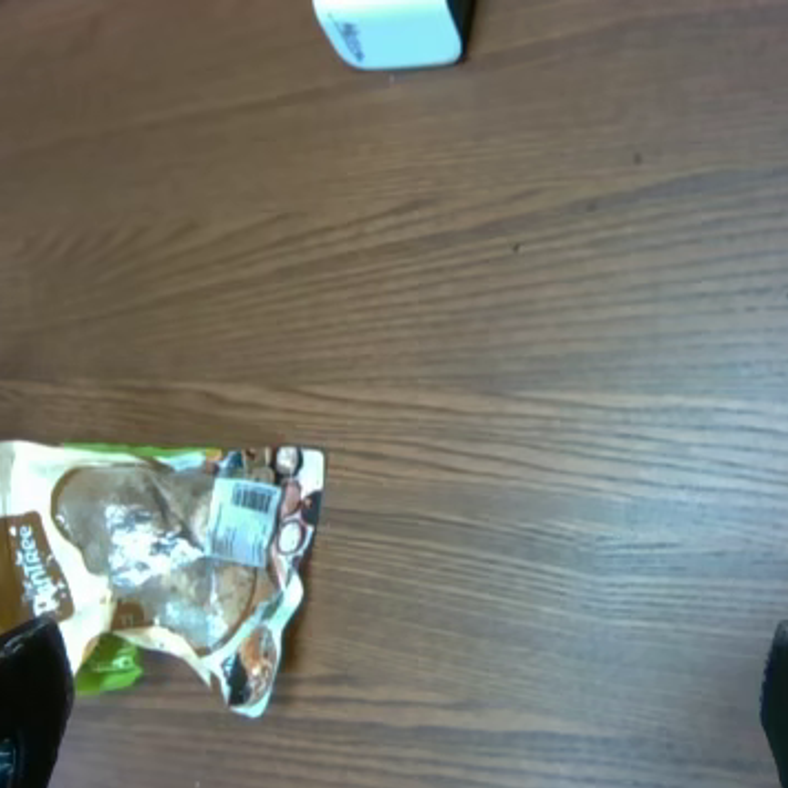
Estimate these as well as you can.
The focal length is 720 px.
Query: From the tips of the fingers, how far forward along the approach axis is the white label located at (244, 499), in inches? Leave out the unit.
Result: 12.0
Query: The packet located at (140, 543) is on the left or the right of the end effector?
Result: left
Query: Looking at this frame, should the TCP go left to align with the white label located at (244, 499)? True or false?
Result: true
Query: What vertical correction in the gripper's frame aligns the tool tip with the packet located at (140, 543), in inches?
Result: down by 7.7
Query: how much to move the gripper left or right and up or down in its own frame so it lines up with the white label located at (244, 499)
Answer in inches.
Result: left by 4.1 / down by 6.8
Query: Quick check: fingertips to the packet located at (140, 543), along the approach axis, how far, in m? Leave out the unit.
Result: 0.291
